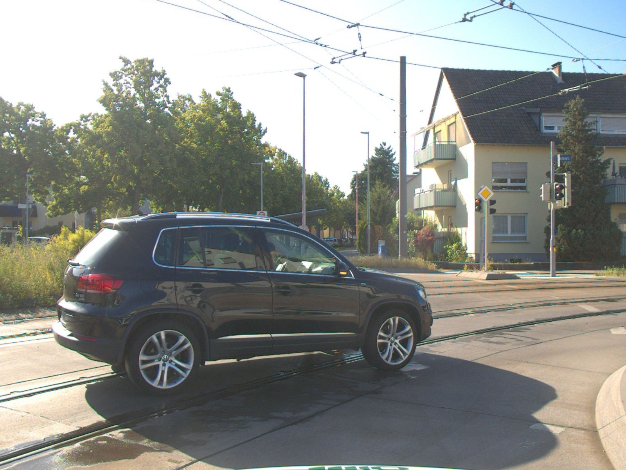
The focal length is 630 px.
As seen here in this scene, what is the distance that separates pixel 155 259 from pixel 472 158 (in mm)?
31884

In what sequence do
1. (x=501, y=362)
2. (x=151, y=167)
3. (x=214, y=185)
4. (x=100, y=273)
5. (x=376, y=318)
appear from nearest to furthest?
(x=100, y=273) < (x=376, y=318) < (x=501, y=362) < (x=151, y=167) < (x=214, y=185)

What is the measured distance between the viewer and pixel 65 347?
5.51 metres

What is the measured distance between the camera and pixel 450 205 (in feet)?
126

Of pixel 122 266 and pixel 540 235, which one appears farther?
pixel 540 235

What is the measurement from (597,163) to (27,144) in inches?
1528

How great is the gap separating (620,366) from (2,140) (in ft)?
162

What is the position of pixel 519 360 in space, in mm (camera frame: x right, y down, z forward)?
(2565, 1479, 7798)

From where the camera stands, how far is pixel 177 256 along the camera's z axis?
20.1 feet

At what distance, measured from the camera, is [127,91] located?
45.1 meters

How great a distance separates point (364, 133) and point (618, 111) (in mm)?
16677

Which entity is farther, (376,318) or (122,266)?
(376,318)

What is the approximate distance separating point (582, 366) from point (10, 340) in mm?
7582

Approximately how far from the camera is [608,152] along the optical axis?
119 ft

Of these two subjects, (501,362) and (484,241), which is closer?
(501,362)

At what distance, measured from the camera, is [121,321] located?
19.5 feet

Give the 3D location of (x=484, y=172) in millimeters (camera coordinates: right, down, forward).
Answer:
(9695, -3327, 35385)

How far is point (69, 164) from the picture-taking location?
159 ft

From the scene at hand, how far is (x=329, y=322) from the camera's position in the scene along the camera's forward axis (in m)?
6.67

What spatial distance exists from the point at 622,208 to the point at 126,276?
36304mm

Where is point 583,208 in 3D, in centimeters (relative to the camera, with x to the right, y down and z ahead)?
(1334, -126, 3082)

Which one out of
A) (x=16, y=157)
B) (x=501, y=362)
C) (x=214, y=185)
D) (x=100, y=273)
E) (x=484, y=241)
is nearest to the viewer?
(x=100, y=273)

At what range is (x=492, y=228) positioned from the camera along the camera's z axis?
1397 inches
